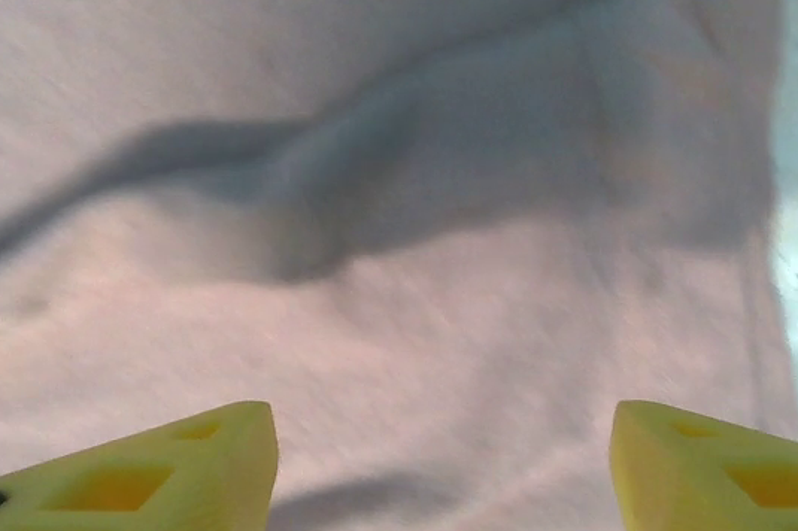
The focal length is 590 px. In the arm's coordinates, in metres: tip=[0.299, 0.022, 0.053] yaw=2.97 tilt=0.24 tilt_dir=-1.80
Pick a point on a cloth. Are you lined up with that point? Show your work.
Cloth: at (378, 143)
Where the gripper would land: (439, 322)
Error right in the picture ≈ -0.012 m
Error up in the picture ≈ 0.042 m
Picture right, in the arm's axes = (cos(yaw), sin(yaw)) = (cos(2.97), sin(2.97)) = (-0.985, 0.171)
Picture up, in the arm's axes = (-sin(yaw), cos(yaw)) = (-0.171, -0.985)
Move = error right × picture right + error up × picture up = -0.012 × (-0.985, 0.171) + 0.042 × (-0.171, -0.985) = (0.005, -0.043) m
Goal = tip + move = (0.299, 0.022) + (0.005, -0.043) = (0.304, -0.021) m
Distance to move = √(0.005² + (-0.043)²) = 0.043 m
Lined up (within 0.02 m)? 0.043 ≥ 0.02, so no
